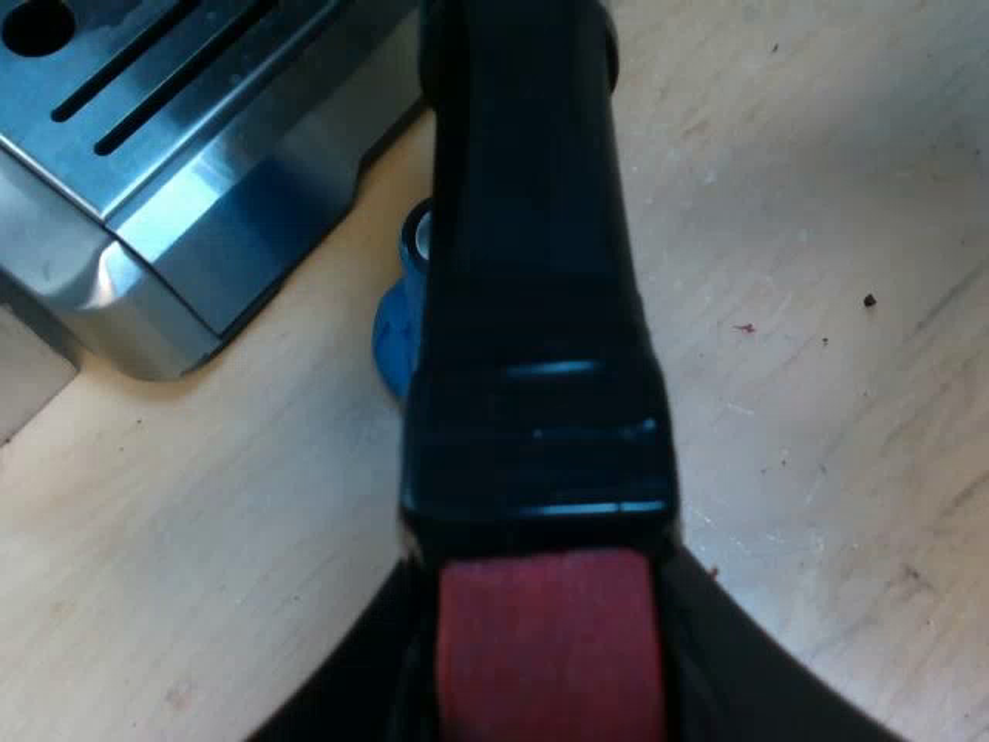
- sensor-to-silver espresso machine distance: 234 millimetres
